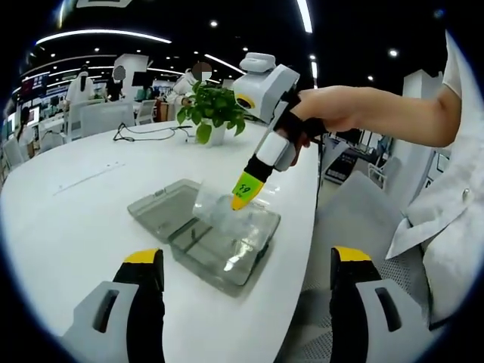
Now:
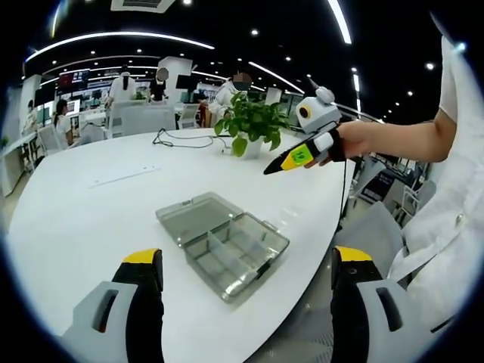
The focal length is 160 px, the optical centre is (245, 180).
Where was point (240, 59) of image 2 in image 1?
[196, 52]
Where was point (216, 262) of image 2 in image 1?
[207, 252]
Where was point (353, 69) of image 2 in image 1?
[312, 56]
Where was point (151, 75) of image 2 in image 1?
[107, 75]
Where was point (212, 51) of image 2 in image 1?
[168, 46]
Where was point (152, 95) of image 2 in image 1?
[109, 96]
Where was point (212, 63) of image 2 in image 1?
[168, 58]
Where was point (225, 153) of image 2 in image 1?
[189, 142]
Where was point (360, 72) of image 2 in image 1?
[319, 60]
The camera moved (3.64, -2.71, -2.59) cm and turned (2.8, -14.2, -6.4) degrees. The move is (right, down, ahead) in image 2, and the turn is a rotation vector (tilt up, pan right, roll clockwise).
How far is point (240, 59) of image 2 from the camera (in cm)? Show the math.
Same point in image 1: (196, 52)
Lens distortion: too large to triangulate
Depth ≈ 396.2 cm
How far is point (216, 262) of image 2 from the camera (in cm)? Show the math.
Same point in image 1: (207, 252)
Lens distortion: too large to triangulate
Depth ≈ 25.6 cm
